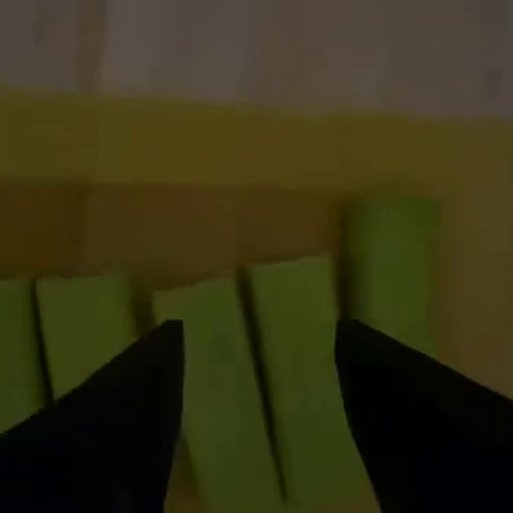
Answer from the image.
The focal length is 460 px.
1. Sideways move to line up with the yellow bin at (183, 143), please.
I'd say 2.0 centimeters to the left.
2. Along the direction of approach, how far does the yellow bin at (183, 143) lie ahead of the tips?
Looks like 4.8 centimeters.
3. What vertical offset, in the gripper frame, lies between the yellow bin at (183, 143) and the gripper's approach axis?
Nudge it 4.1 centimeters up.
